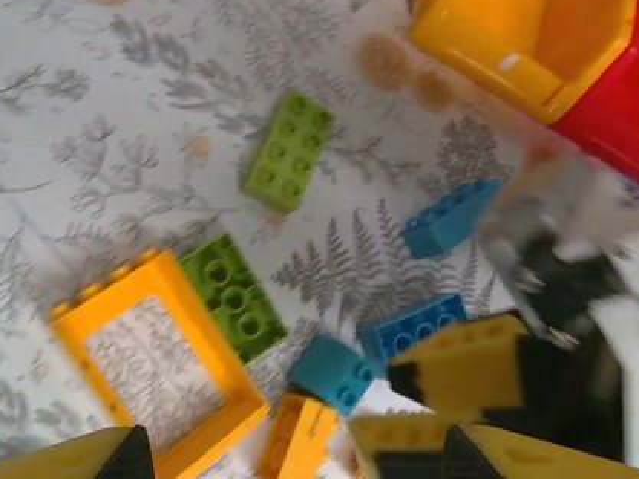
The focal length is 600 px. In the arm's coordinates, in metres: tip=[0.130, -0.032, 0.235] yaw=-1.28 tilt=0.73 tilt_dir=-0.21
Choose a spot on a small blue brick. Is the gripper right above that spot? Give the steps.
Small blue brick: pixel (446, 222)
Spot straight below the gripper: (116, 376)
Gap right in the image: about 0.182 m
Gap up in the image: about 0.083 m
Image right, in the arm's axes = (cos(yaw), sin(yaw)) = (cos(-1.28), sin(-1.28)) = (0.287, -0.958)
Image up, in the arm's axes = (-sin(yaw), cos(yaw)) = (0.958, 0.287)
Move = gap right * image right + gap up * image up = 0.182 * (0.287, -0.958) + 0.083 * (0.958, 0.287) = (0.132, -0.151) m
Goal = tip + move = (0.130, -0.032) + (0.132, -0.151) = (0.262, -0.183) m
Distance to move = sqrt(0.132^2 + (-0.151)^2) = 0.201 m
Lined up (within 0.02 m)? 0.201 >= 0.02, so no
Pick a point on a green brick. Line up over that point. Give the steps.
Green brick: pixel (301, 130)
Spot straight below the gripper: (116, 376)
Gap right in the image: about 0.094 m
Gap up in the image: about 0.134 m
Image right, in the arm's axes = (cos(yaw), sin(yaw)) = (cos(-1.28), sin(-1.28)) = (0.287, -0.958)
Image up, in the arm's axes = (-sin(yaw), cos(yaw)) = (0.958, 0.287)
Move = gap right * image right + gap up * image up = 0.094 * (0.287, -0.958) + 0.134 * (0.958, 0.287) = (0.155, -0.052) m
Goal = tip + move = (0.130, -0.032) + (0.155, -0.052) = (0.285, -0.084) m
Distance to move = sqrt(0.155^2 + (-0.052)^2) = 0.163 m
Lined up before the move (within 0.02 m)? 0.163 >= 0.02, so no
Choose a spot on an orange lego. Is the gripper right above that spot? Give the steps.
Orange lego: pixel (293, 455)
Spot straight below the gripper: (116, 376)
Gap right in the image: about 0.083 m
Gap up in the image: about -0.040 m
Image right, in the arm's axes = (cos(yaw), sin(yaw)) = (cos(-1.28), sin(-1.28)) = (0.287, -0.958)
Image up, in the arm's axes = (-sin(yaw), cos(yaw)) = (0.958, 0.287)
Move = gap right * image right + gap up * image up = 0.083 * (0.287, -0.958) + (-0.040) * (0.958, 0.287) = (-0.014, -0.091) m
Goal = tip + move = (0.130, -0.032) + (-0.014, -0.091) = (0.116, -0.123) m
Distance to move = sqrt((-0.014)^2 + (-0.091)^2) = 0.092 m
Lined up (within 0.02 m)? 0.092 >= 0.02, so no
